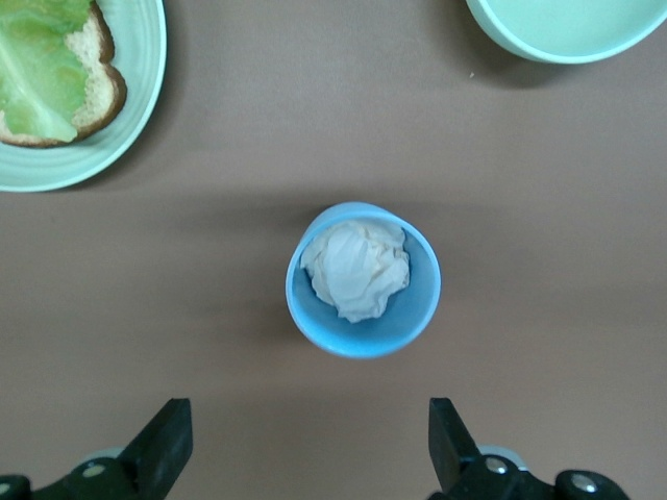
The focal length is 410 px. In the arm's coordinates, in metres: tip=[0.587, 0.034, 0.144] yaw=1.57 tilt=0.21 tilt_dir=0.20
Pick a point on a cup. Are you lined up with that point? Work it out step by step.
Cup: pixel (373, 338)
Going straight down, the gripper lands at: (312, 337)
Offset right in the picture ≈ 0.034 m
Offset up in the picture ≈ -0.008 m
Picture right, in the arm's axes = (cos(yaw), sin(yaw)) = (cos(1.57), sin(1.57)) = (0.001, 1.000)
Picture up, in the arm's axes = (-sin(yaw), cos(yaw)) = (-1.000, 0.001)
Move = offset right × picture right + offset up × picture up = 0.034 × (0.001, 1.000) + (-0.008) × (-1.000, 0.001) = (0.008, 0.034) m
Target = tip + move = (0.587, 0.034) + (0.008, 0.034) = (0.595, 0.068) m
Length of the move = √(0.008² + 0.034²) = 0.035 m
Lined up (within 0.02 m)? 0.035 ≥ 0.02, so no
